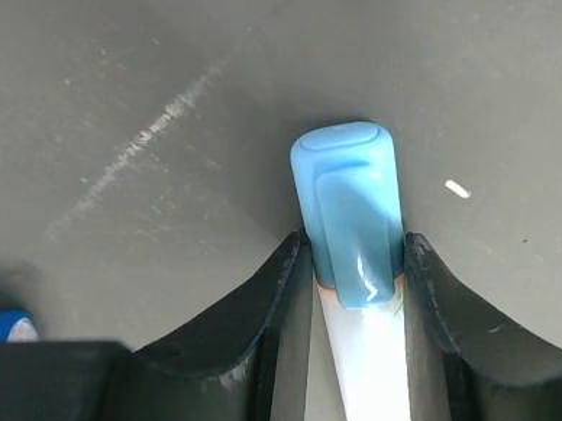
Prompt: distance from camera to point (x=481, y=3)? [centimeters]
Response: 11.7 cm

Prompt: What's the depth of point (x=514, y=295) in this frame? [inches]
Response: 6.5 in

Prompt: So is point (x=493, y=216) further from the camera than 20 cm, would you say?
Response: nope

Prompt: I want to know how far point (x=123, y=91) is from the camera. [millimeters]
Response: 130 mm

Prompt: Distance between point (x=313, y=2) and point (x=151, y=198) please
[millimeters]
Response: 63 mm

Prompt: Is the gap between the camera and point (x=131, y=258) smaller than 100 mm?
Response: nope

